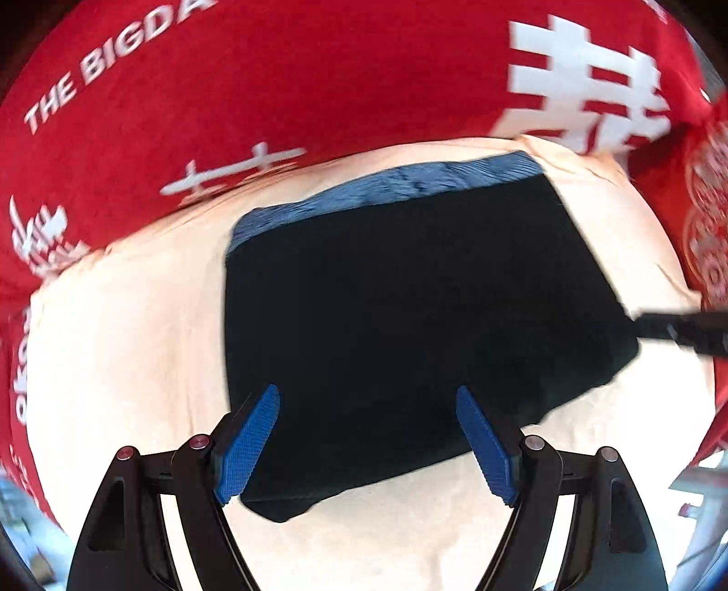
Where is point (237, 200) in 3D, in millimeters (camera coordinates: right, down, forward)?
(-138, -105, 274)

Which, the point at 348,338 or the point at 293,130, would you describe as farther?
the point at 293,130

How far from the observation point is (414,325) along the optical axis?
165 mm

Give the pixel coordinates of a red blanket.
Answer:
(273,80)

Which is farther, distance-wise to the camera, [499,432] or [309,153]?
[309,153]

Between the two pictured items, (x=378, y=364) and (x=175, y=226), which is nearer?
(x=378, y=364)

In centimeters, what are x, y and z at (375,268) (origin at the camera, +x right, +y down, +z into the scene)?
(0.7, -1.8, 18.6)

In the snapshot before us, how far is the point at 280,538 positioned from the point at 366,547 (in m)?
0.073

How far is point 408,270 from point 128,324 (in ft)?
0.962

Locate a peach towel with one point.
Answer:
(113, 354)

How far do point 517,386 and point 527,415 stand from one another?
0.019m

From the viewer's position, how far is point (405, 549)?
6.06 inches

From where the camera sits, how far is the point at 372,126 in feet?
0.830

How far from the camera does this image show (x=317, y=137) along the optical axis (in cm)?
25.1

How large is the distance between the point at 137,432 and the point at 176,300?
14.4 cm

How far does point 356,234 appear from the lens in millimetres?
200

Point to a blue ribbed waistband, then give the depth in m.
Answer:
(388, 190), 0.210 m

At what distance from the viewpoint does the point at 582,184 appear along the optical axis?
25.9 cm

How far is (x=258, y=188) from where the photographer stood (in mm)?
277

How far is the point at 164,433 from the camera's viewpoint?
0.621ft
